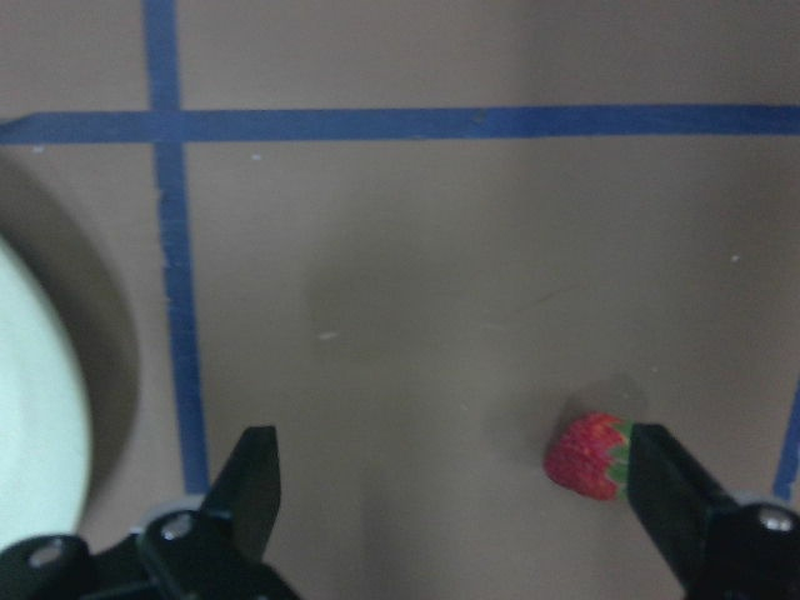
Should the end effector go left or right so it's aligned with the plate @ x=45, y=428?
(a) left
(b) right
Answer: a
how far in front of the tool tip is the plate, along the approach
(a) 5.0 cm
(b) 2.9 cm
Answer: b
